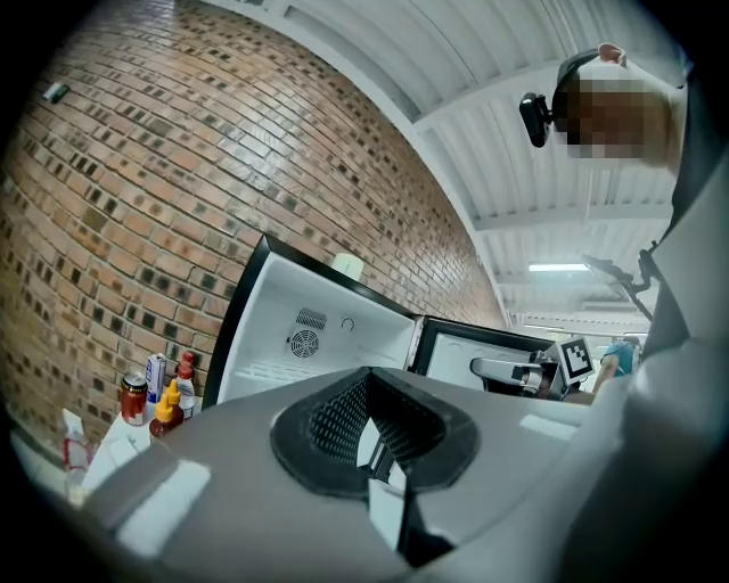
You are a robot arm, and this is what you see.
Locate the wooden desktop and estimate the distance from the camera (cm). I can't find the wooden desktop in this picture.
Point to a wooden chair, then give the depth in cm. No wooden chair in view, so I can't say.
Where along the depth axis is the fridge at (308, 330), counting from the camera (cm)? 46.7 cm
